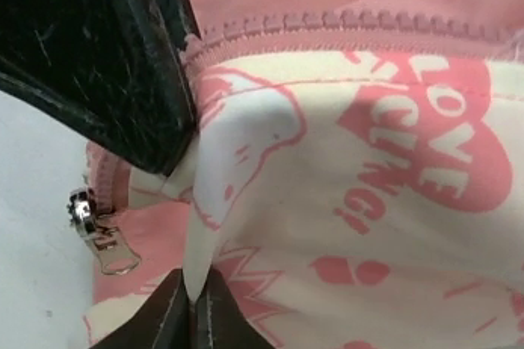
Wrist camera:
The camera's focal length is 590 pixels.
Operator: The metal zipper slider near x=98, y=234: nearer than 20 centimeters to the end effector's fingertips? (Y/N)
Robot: Y
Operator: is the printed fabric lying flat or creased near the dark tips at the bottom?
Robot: it's creased into a fold there.
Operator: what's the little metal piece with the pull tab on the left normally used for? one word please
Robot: zipping
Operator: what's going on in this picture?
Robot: a black gripper is up close to a pink and cream fabric pouch with a zipper, a cartoon print and hearts on it.
